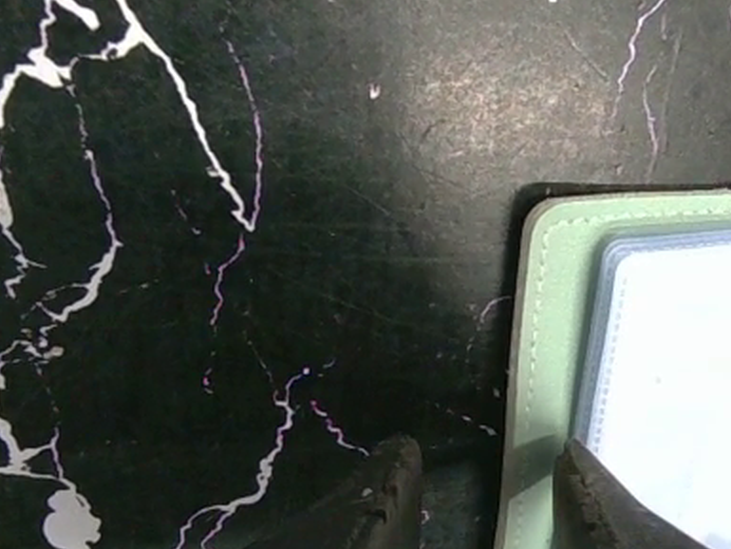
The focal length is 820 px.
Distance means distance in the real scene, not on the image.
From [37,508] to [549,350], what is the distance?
88 millimetres

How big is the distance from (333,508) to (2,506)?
0.06 m

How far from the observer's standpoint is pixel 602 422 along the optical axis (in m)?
0.14

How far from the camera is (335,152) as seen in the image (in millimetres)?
122

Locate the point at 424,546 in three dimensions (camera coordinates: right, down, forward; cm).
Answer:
(1.2, 5.4, 15.9)

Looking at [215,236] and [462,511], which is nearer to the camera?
[215,236]

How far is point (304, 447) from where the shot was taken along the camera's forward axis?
0.14 metres

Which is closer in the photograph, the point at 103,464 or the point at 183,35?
the point at 183,35

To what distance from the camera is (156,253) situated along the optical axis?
0.408 ft

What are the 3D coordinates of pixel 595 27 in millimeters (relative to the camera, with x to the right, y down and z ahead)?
(34, -36, 120)

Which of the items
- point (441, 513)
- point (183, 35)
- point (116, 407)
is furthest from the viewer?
point (441, 513)

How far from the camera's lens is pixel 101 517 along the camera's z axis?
14.3 cm

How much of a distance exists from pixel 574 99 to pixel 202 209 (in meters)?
0.06

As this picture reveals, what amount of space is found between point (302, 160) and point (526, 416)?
0.06 m

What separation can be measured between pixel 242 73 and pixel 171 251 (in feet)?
0.09

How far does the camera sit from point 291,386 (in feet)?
0.45

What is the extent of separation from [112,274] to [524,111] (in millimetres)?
65

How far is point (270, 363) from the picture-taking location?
13.5cm

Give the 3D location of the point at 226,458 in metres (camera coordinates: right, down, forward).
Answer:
(-0.023, 0.031, 0.142)

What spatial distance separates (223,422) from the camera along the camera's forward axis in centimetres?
13.9

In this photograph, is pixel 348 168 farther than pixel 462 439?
No

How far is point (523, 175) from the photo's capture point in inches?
5.05

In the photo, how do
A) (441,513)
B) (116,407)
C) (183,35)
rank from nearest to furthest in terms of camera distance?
(183,35) → (116,407) → (441,513)
